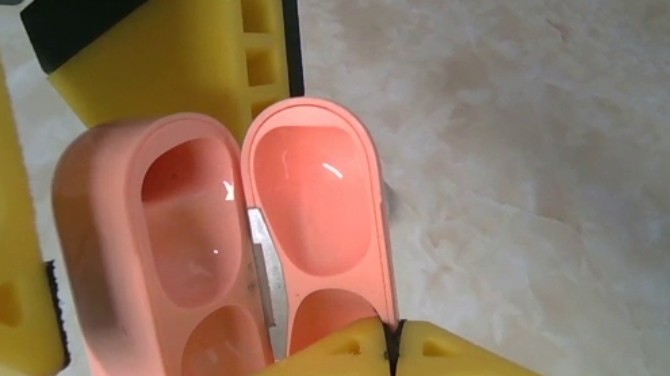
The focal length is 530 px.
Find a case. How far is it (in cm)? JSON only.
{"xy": [149, 253], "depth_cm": 7.2}
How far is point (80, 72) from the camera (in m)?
0.117
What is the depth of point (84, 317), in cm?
8.0
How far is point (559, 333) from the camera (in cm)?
32.3
